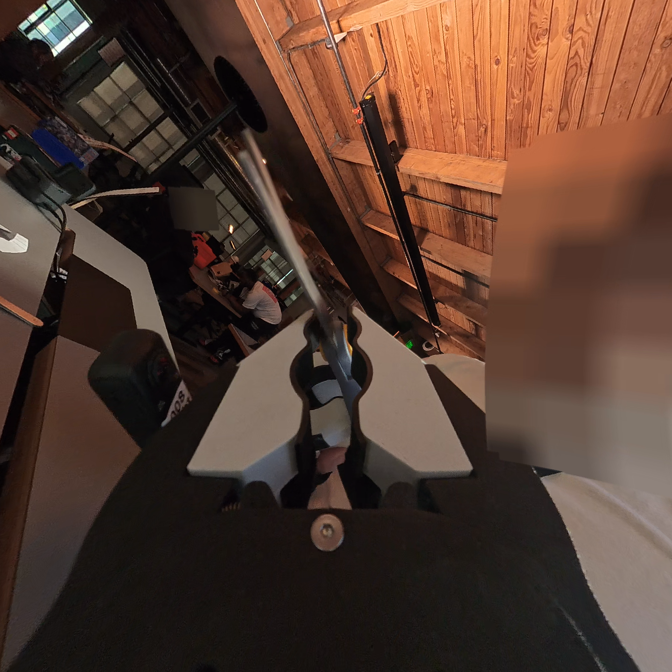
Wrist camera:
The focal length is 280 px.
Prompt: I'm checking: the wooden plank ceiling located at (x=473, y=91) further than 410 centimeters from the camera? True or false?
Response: False.

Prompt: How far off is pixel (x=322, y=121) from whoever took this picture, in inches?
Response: 153.9

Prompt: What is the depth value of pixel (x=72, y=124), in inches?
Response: 137.6

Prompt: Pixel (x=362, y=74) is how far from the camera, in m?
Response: 2.963

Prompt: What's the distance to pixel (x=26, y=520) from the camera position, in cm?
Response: 16.4

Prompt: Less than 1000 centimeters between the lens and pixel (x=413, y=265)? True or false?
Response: True.

